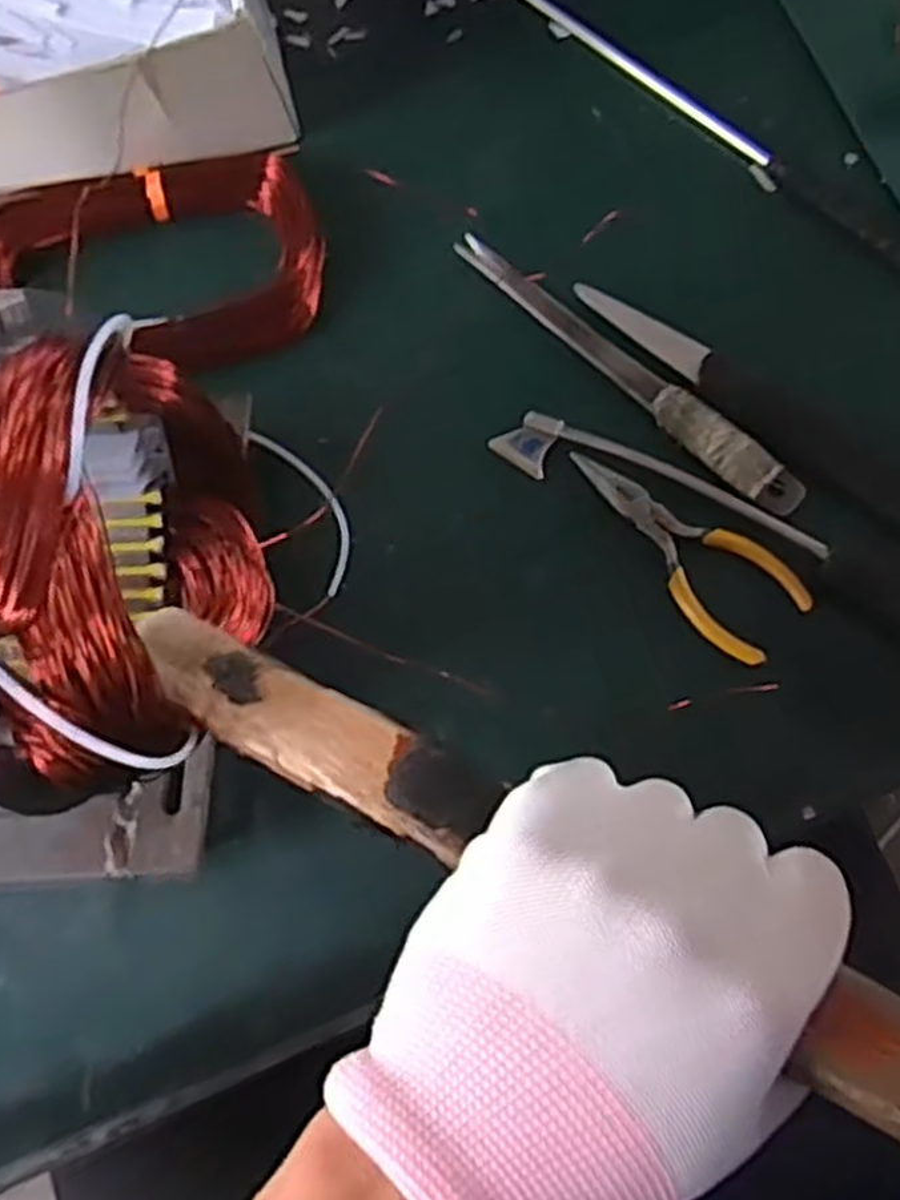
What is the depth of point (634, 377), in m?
0.443
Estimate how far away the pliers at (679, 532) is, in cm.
42.3
